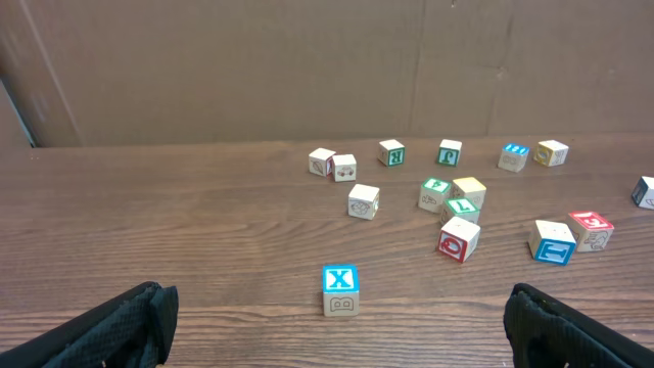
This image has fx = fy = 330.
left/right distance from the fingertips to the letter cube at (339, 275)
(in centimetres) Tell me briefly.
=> 1.0 centimeters right, more or less.
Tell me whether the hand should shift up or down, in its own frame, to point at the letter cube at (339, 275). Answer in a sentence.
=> For pointing at the letter cube at (339, 275), the required vertical shift in the tool frame is down.
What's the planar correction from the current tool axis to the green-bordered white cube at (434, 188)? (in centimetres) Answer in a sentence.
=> The gripper should go 12.8 centimeters right and 10.7 centimeters down.
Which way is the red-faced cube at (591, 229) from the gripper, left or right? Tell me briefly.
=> Should be right.
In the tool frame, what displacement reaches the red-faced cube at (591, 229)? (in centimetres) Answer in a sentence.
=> The TCP reaches the red-faced cube at (591, 229) after a tool-frame translation of 26.5 centimeters right, 11.4 centimeters down and 20.7 centimeters forward.
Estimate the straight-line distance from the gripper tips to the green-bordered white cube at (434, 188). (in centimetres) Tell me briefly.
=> approx 33.1 centimeters
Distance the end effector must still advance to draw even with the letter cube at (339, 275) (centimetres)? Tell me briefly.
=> Approximately 14.7 centimeters.
